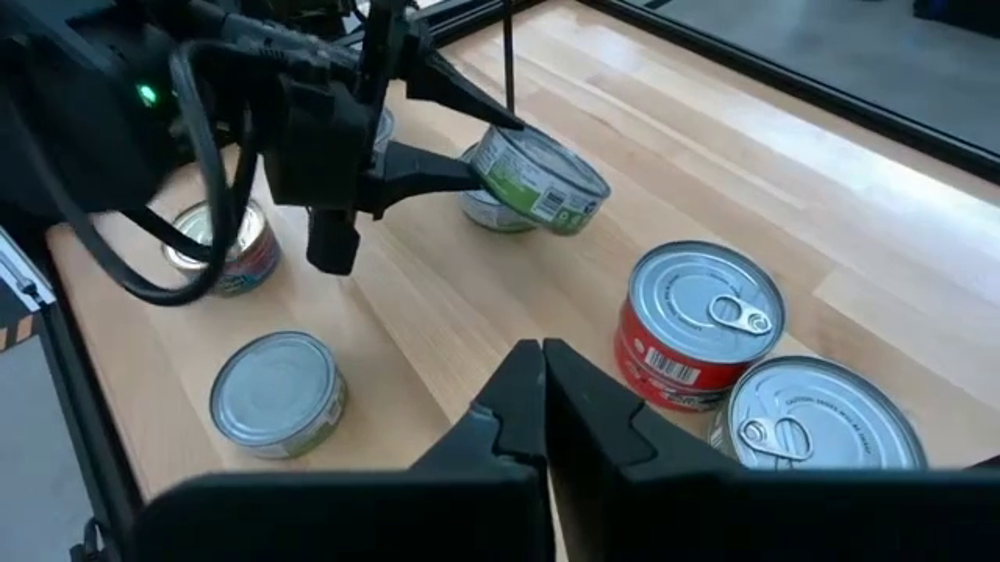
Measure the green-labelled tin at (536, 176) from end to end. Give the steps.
Actual span ≈ 7.9 cm
Edges: (482, 140), (593, 214)
Span in pixels = sqrt((593 - 482)^2 + (214 - 140)^2) = 133 px
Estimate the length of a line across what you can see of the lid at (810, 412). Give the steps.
Actual span ≈ 7.8 cm
Edges: (728, 413), (899, 411)
Span in pixels = sqrt((899 - 728)^2 + (413 - 411)^2) = 171 px
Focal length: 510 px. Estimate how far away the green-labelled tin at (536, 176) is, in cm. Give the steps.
Distance = focal length * actual span / span in pixels = 510 * 7.9 / 133 = 30.3 cm
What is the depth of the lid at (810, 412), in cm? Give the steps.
Distance = focal length * actual span / span in pixels = 510 * 7.8 / 171 = 23.3 cm
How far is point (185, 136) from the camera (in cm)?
20.1
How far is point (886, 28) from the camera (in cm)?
220.2
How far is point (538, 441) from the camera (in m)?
0.07
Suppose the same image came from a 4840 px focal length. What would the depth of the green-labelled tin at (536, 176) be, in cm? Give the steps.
Distance = focal length * actual span / span in pixels = 4840 * 7.9 / 133 = 287.5 cm
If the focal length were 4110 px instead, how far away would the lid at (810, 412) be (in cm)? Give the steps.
Distance = focal length * actual span / span in pixels = 4110 * 7.8 / 171 = 187.5 cm
